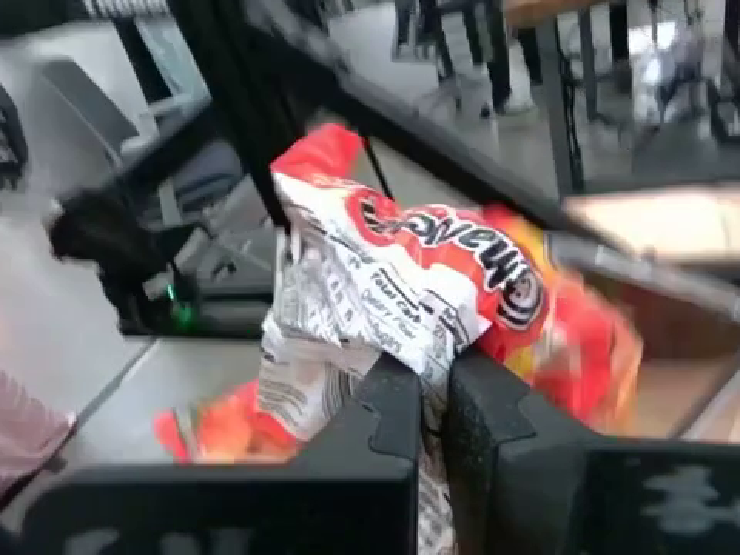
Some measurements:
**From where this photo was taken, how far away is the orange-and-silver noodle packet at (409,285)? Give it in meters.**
roughly 0.10 m

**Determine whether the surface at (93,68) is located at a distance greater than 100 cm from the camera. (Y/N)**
Y

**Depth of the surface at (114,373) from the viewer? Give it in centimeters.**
roughly 188 cm

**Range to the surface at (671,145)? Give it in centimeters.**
roughly 174 cm

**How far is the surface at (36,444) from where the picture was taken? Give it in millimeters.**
roughly 1587 mm

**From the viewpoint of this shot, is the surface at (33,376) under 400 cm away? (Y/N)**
Y

